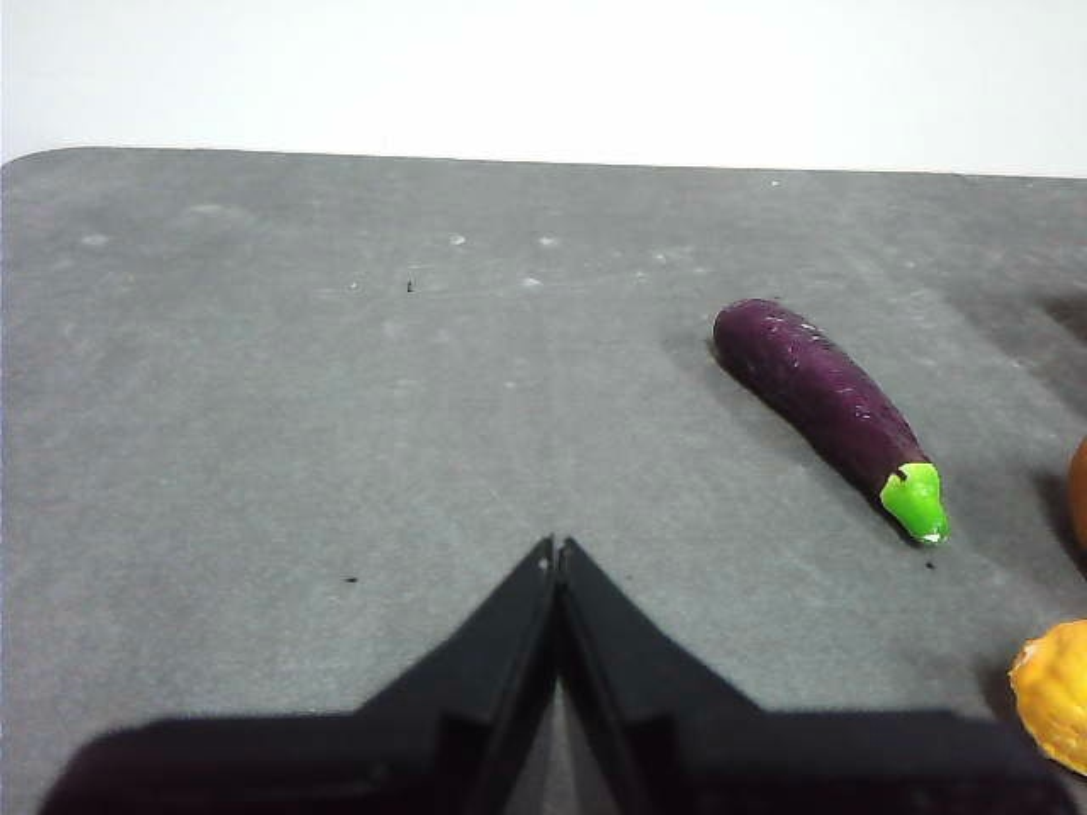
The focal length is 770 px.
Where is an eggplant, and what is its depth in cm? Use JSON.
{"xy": [768, 347], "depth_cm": 38.6}
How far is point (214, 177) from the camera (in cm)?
63.1
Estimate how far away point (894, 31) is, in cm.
69.2
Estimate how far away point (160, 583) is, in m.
0.269
